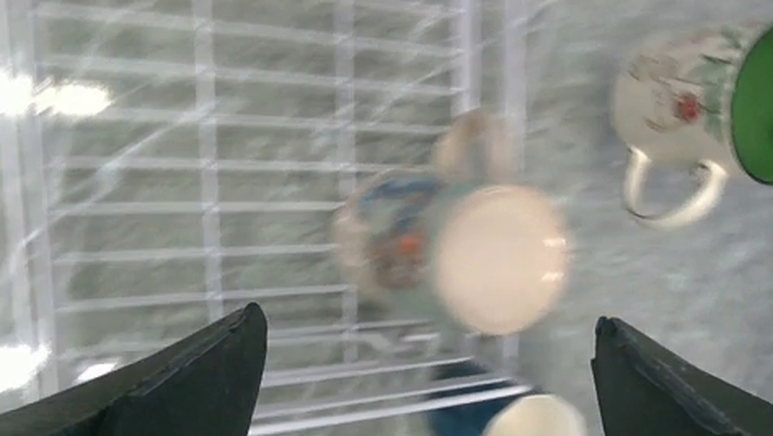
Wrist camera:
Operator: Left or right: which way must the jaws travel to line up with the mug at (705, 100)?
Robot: Confirmed: right.
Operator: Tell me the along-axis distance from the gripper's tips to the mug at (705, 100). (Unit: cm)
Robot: About 24.2 cm along the axis.
